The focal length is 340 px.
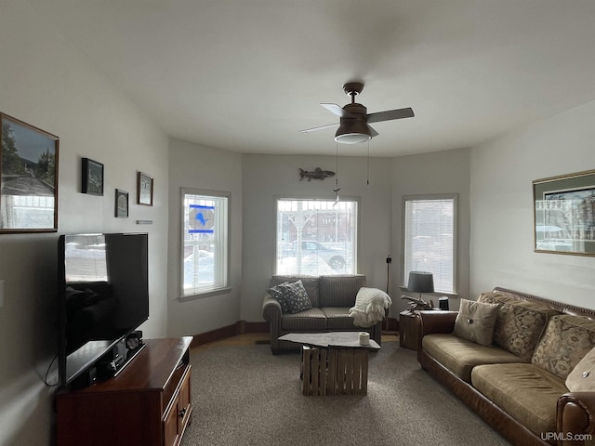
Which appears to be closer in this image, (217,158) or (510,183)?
(510,183)

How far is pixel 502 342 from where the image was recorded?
10.7ft

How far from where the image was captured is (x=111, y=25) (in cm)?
190

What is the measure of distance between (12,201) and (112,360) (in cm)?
115

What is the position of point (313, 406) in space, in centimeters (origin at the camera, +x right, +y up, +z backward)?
(14, -160, -300)

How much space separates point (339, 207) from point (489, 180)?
2.07 meters

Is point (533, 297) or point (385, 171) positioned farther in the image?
point (385, 171)

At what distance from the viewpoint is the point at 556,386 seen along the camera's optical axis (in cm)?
246

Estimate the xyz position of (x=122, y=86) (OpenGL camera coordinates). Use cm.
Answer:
(-140, 109, -275)

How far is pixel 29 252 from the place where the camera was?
1733 millimetres

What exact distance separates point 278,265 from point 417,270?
210 centimetres

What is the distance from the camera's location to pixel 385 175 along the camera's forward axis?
5.40 m

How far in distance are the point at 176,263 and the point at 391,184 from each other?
3.39 meters

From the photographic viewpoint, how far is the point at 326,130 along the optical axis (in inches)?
154

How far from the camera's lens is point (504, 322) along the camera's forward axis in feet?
10.9

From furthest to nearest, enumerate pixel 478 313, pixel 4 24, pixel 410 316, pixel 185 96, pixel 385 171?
pixel 385 171, pixel 410 316, pixel 478 313, pixel 185 96, pixel 4 24

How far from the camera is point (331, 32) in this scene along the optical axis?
194 centimetres

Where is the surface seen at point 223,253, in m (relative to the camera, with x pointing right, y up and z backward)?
(-1.06, -0.43, -4.91)

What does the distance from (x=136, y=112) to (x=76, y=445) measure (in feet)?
8.58

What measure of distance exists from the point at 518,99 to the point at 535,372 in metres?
2.25

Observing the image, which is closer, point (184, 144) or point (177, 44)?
point (177, 44)

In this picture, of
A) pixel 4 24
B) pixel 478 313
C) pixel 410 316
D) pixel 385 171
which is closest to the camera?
pixel 4 24

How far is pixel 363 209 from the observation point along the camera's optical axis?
5.36m
